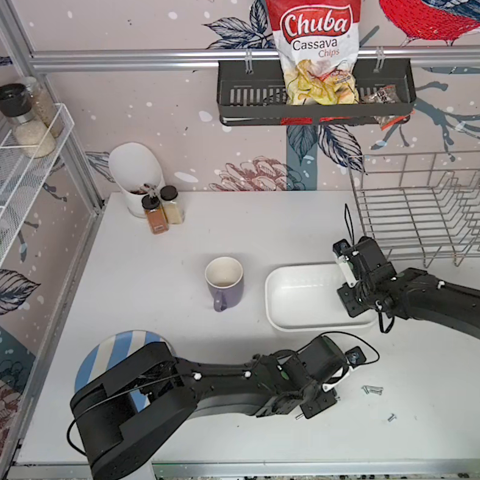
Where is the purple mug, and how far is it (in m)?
(224, 275), 0.988 m
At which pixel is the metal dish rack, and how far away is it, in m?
(460, 208), 1.129 m
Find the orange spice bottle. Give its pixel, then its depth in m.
(158, 222), 1.130 m
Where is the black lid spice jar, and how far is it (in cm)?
(14, 101), 79.9 cm
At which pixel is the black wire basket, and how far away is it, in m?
(251, 95), 0.951 m
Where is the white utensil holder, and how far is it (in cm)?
(138, 170), 112.9 cm
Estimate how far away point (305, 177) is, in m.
1.243
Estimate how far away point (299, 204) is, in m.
1.251
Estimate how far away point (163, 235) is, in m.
1.166
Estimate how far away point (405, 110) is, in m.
0.908
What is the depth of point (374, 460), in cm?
82.3
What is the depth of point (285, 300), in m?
1.036
